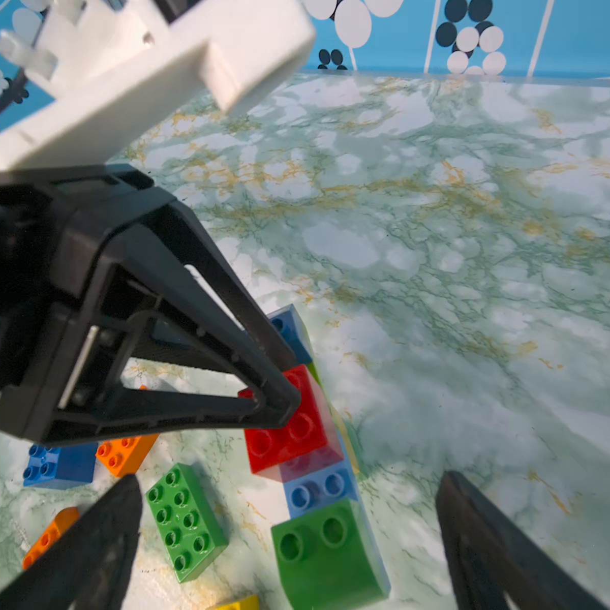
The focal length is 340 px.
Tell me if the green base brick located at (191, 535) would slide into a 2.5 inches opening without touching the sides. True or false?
true
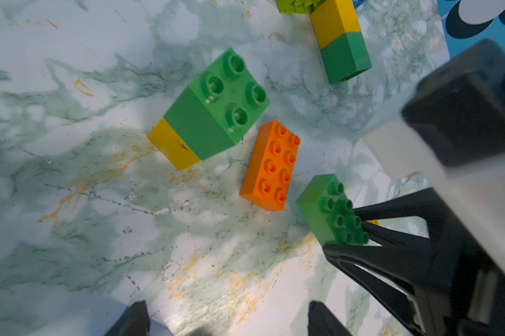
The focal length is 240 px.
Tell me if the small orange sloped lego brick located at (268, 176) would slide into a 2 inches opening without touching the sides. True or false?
true
